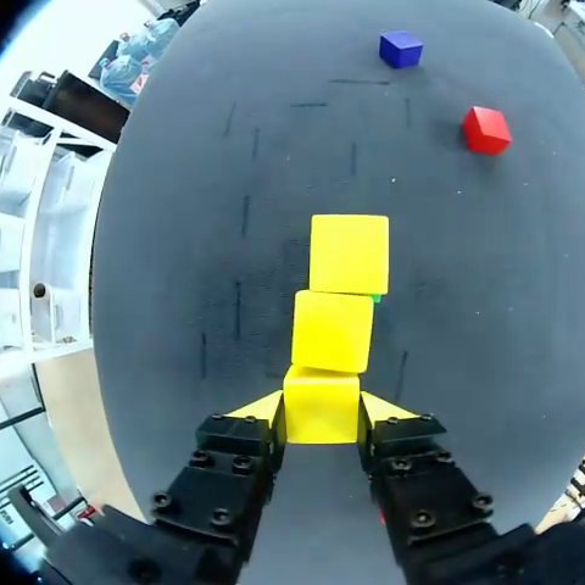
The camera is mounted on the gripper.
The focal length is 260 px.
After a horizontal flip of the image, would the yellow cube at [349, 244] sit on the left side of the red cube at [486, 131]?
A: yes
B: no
B

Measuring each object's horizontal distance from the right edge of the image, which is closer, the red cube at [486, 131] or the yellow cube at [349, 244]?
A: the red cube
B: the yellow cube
A

